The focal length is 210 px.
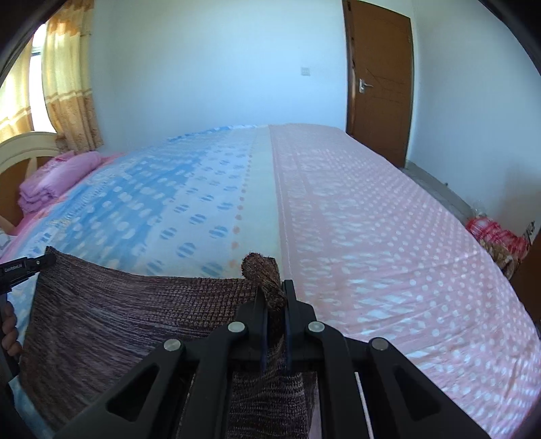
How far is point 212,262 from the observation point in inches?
10.27

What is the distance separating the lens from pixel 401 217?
1.030 ft

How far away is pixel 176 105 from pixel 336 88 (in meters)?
1.625

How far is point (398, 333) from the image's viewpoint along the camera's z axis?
6.31 inches

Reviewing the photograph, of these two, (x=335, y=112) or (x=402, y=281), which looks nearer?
(x=402, y=281)

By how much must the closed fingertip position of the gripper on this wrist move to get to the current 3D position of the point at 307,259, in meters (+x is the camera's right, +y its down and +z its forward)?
(0.043, -0.003, 0.129)

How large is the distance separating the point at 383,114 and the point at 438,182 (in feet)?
3.106

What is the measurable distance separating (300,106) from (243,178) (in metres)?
1.752

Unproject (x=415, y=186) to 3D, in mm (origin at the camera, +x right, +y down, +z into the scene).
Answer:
(361, -117, 428)

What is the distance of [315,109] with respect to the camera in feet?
5.857

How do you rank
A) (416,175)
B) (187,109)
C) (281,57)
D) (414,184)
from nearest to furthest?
(414,184)
(281,57)
(187,109)
(416,175)

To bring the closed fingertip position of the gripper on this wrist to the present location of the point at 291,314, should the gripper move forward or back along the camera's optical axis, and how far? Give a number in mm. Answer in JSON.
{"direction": "back", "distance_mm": 44}

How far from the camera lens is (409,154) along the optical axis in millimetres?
2064

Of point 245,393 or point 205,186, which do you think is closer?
point 245,393

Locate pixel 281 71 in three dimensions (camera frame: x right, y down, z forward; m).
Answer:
(0.080, -1.544, 1.542)

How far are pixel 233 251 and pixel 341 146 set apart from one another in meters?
0.599

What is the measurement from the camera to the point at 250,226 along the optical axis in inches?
12.44

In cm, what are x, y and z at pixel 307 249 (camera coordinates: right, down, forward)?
(4.6, 2.2, 27.2)

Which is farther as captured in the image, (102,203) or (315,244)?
(102,203)

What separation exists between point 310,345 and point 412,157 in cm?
278.5

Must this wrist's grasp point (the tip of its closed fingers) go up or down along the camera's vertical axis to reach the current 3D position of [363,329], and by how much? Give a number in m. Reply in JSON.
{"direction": "down", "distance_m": 0.058}

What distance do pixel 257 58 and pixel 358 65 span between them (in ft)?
3.281

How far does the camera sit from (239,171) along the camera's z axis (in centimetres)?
50.2

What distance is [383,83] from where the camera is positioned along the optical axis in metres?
1.534

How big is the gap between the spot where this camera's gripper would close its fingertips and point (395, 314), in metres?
0.145

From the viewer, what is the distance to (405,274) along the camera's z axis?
0.217 metres

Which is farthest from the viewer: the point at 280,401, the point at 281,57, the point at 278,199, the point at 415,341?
the point at 281,57
